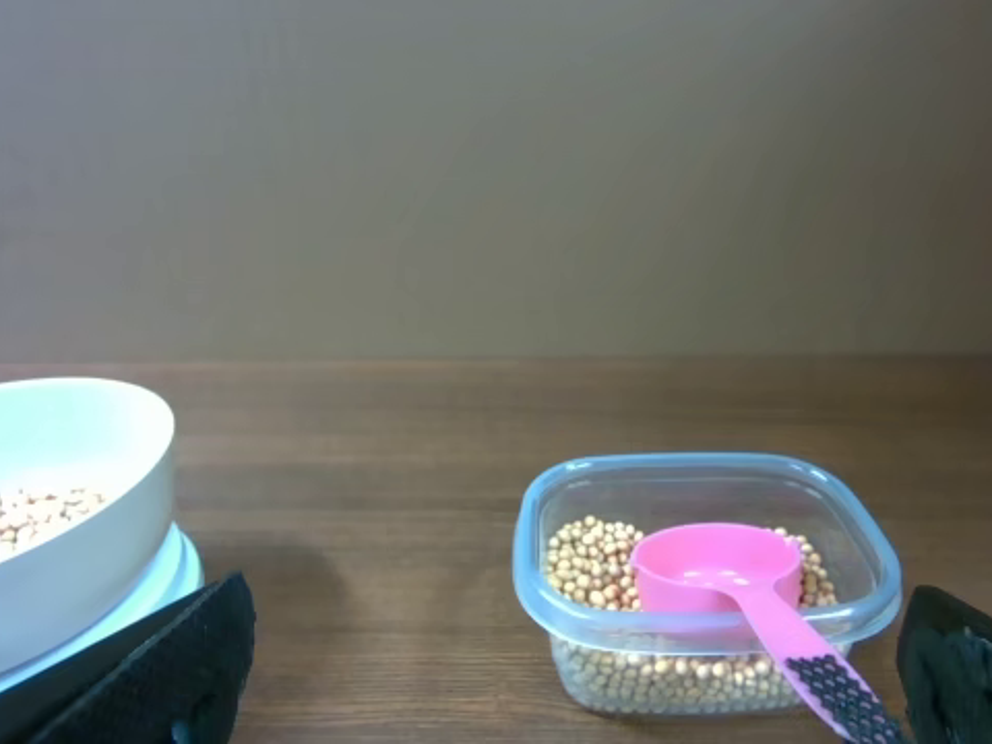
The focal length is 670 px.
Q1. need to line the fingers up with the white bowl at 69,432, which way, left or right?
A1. left

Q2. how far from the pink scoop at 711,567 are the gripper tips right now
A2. approx. 24.7 cm

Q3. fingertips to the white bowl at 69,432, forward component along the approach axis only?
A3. approx. 23.0 cm

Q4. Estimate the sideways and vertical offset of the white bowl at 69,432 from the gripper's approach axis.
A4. left 26.9 cm / down 10.3 cm

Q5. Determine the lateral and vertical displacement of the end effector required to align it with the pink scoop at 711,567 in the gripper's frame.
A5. right 6.4 cm / down 15.1 cm

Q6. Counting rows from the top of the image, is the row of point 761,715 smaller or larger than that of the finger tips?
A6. larger

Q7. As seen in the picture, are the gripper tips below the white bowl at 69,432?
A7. yes

